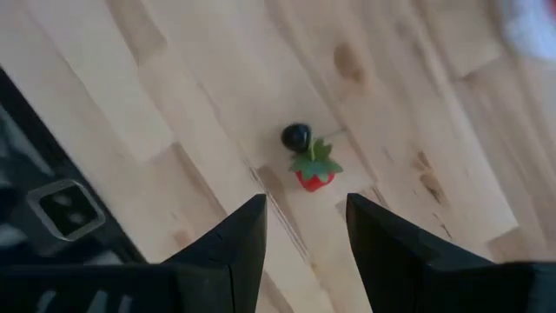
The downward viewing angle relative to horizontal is 79 deg.
